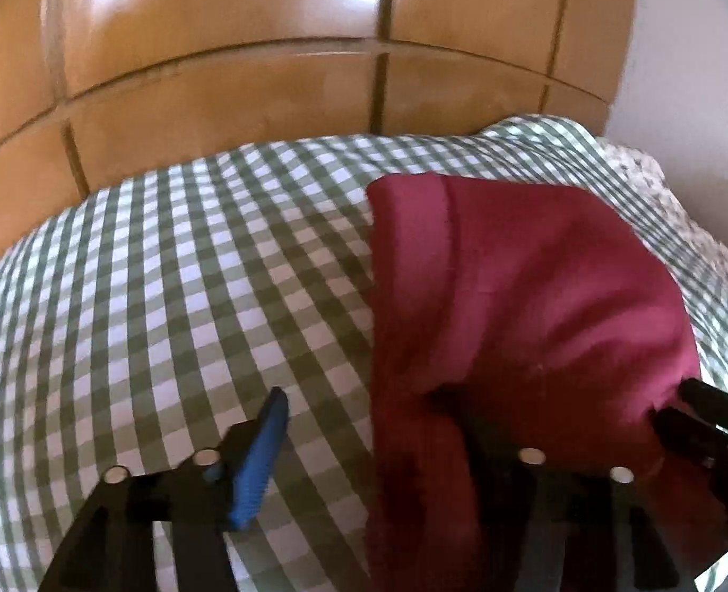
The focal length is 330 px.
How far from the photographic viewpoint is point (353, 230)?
0.811 ft

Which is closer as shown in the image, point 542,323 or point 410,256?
point 542,323

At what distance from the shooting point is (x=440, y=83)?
426 mm

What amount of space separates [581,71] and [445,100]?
0.43 metres

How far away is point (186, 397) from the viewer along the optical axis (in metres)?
0.14

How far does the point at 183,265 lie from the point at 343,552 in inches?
7.97

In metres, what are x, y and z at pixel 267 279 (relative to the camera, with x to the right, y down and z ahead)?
(-0.062, -0.011, 0.204)

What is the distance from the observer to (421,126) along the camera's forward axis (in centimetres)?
47.0

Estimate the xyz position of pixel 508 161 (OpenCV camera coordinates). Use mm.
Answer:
(194, -185, 390)

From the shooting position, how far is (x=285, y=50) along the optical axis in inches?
11.94

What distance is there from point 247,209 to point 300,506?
8.84 inches

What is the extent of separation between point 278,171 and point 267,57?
0.16 m

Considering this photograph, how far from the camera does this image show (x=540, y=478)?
2.32 inches

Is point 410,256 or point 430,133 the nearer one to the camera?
point 410,256

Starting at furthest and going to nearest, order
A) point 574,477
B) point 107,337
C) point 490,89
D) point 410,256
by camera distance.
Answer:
point 490,89
point 107,337
point 410,256
point 574,477

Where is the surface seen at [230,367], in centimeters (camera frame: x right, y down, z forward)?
(-6.9, 3.6, 15.8)

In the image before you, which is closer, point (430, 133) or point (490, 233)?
point (490, 233)

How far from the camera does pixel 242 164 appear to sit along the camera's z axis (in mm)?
311

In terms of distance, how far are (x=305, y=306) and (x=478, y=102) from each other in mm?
508

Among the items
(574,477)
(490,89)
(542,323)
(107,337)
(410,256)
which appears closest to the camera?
(574,477)

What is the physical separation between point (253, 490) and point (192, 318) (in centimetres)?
13.3

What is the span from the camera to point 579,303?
0.11m

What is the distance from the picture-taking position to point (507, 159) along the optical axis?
0.40 m
